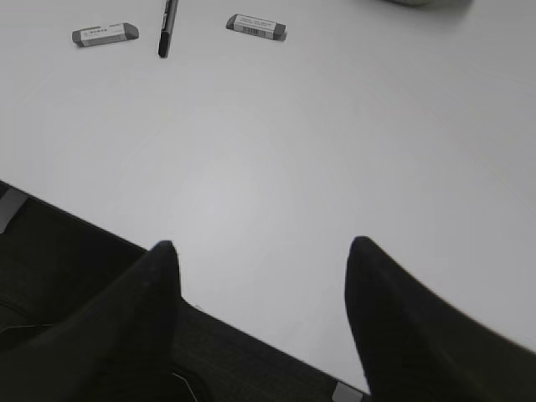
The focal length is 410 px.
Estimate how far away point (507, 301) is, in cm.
32.6
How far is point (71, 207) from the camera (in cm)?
35.5
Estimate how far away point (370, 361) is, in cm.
10.3
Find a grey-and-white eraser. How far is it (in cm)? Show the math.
Location: (118, 33)
Opposite edges: (72, 39), (137, 29)
Span in the image = √((137 - 72)² + (39 - 29)²) = 66 px
True span ≈ 6.6 cm
Distance = focal length × true span / span in the image = 410 × 6.6 / 66 = 41.0 cm
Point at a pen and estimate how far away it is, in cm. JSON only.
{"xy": [162, 45], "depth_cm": 43.0}
